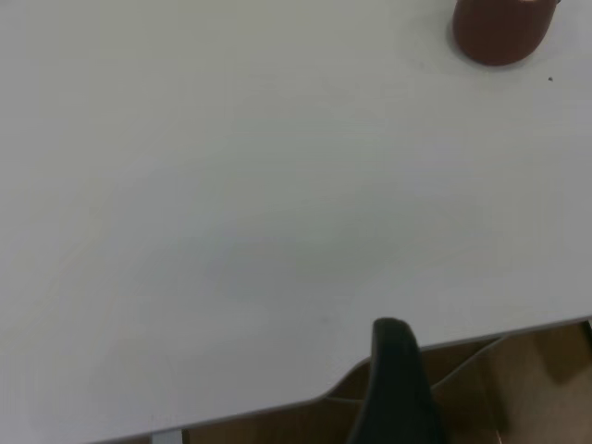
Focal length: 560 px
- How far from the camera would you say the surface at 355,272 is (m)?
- Estimated at 0.488 m.
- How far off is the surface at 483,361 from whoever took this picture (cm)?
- 138.0 cm from the camera.
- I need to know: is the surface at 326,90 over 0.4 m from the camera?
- Yes
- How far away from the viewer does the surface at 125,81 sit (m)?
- Roughly 0.578 m.
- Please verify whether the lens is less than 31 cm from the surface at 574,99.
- No
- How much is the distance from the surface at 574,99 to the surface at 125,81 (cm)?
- roughly 45.1 cm
